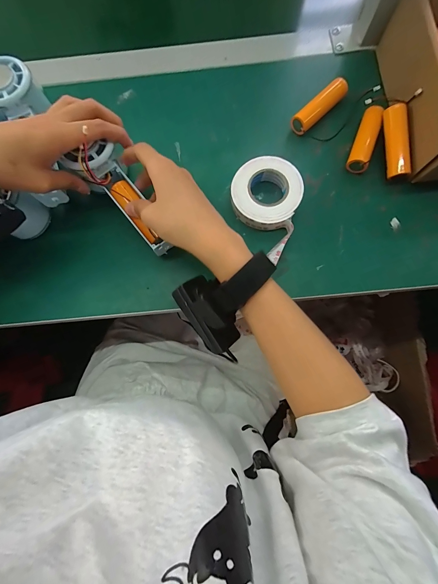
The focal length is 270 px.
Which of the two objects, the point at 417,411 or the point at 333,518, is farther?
the point at 417,411

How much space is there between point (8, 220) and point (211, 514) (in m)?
0.272

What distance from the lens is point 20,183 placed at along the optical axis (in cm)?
22.8

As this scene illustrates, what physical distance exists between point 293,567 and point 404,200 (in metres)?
0.338

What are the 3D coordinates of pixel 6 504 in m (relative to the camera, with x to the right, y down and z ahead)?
(-0.122, 0.121, 0.154)

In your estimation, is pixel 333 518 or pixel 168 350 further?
pixel 168 350

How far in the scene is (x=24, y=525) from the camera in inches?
5.92

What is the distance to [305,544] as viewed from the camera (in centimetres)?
14.8

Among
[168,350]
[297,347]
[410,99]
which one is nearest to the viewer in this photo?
[297,347]

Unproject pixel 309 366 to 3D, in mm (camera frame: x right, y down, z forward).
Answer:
(74, 60, 219)

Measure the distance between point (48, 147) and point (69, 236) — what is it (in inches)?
4.02

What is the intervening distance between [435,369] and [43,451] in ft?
3.163

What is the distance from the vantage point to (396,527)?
144 millimetres

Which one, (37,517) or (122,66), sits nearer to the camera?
(37,517)

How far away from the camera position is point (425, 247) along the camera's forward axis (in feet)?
0.947

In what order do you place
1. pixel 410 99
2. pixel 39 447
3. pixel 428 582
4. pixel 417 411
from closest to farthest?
pixel 428 582
pixel 39 447
pixel 410 99
pixel 417 411

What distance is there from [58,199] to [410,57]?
1.299ft

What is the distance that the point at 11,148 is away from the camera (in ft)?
0.703

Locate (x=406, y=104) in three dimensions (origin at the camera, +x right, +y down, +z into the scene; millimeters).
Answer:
(196, -195, 281)

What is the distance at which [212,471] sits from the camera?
174mm

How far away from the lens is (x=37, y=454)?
173 millimetres

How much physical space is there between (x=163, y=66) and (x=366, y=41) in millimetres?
253

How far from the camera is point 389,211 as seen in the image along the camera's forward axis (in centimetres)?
30.0
